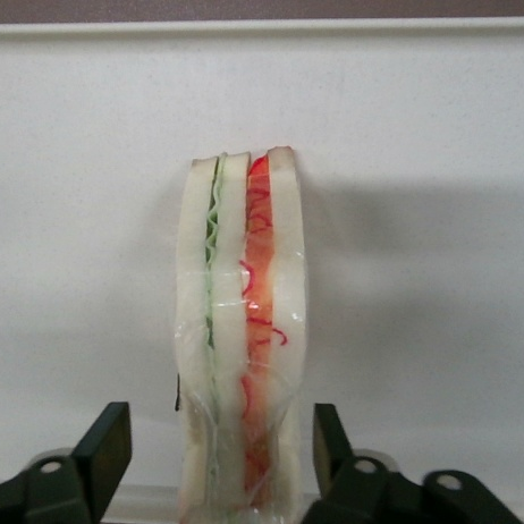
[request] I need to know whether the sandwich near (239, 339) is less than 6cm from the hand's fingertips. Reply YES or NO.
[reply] YES
